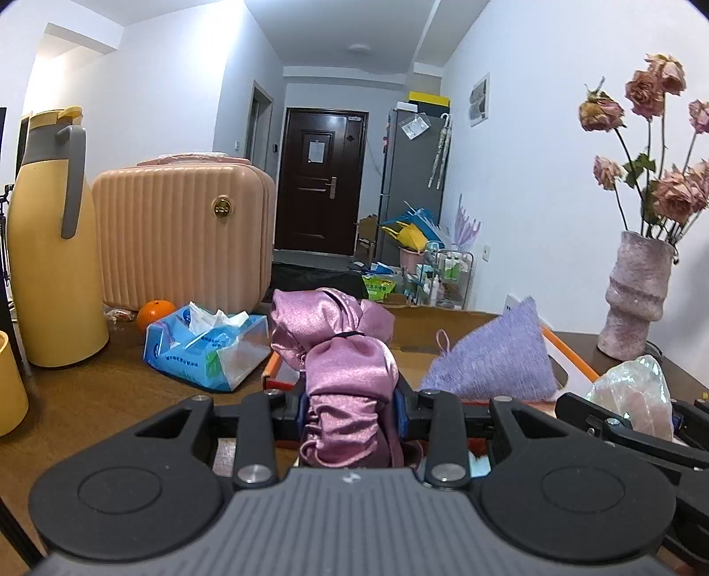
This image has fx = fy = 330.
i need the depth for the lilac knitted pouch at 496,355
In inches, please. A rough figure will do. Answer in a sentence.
From where the picture was taken, the lilac knitted pouch at 496,355 is about 11 inches away.

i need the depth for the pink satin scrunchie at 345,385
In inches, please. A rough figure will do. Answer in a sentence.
From where the picture was taken, the pink satin scrunchie at 345,385 is about 4 inches away.

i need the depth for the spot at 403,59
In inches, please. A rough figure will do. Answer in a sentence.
From where the picture was taken, the spot at 403,59 is about 124 inches away.

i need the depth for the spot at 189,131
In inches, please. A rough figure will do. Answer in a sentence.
From where the picture was taken, the spot at 189,131 is about 88 inches away.

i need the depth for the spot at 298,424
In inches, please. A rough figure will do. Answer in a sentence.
From where the picture was taken, the spot at 298,424 is about 4 inches away.

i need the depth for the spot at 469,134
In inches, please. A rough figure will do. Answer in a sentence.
From where the picture was taken, the spot at 469,134 is about 83 inches away.

